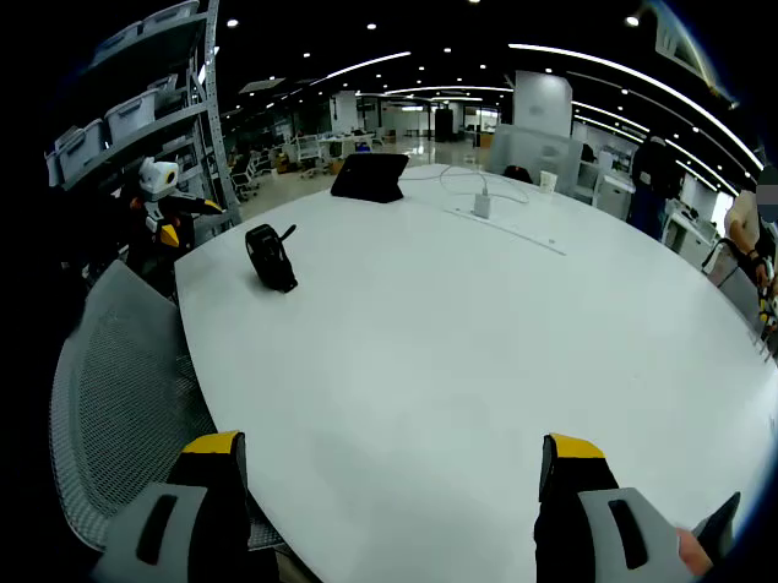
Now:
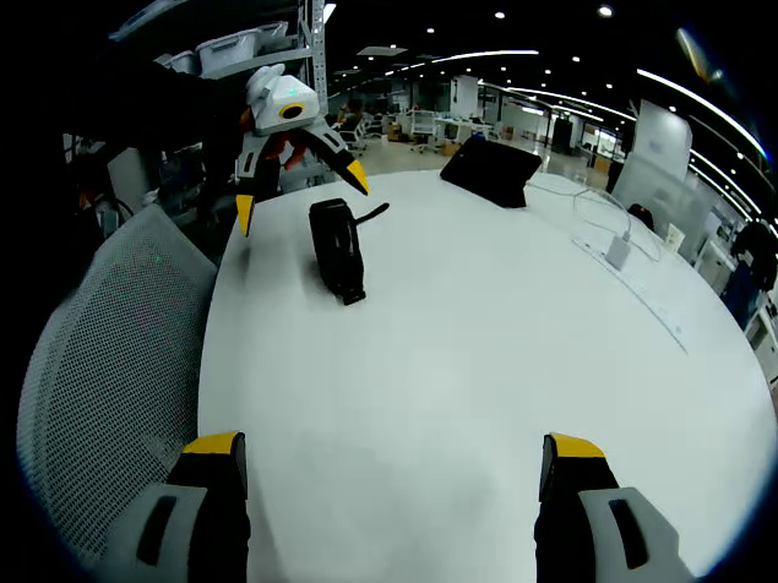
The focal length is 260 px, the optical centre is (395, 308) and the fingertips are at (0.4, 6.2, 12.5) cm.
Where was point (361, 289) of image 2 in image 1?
[294, 280]
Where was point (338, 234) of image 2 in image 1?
[272, 246]
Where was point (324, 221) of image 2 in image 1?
[256, 242]
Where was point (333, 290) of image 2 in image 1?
[275, 286]
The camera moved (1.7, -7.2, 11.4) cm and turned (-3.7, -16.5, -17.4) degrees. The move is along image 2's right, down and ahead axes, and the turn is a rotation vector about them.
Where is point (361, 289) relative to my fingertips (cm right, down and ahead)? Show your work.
Same point in image 1: (294, 280)
Lens distortion: too large to triangulate
Depth by eye: about 26.7 cm
Right of the camera = (x - centre x) * depth / focal length = (361 - 395) * 26.7 / 260 = -3.5 cm
Down from the camera = (y - centre y) * depth / focal length = (289 - 308) * 26.7 / 260 = -2.0 cm
Offset = (right, down, depth) - fingertips = (-3.5, -2.0, 26.7) - (0.4, 6.2, 12.5) = (-3.9, -8.2, 14.2) cm
Between the fingers? no
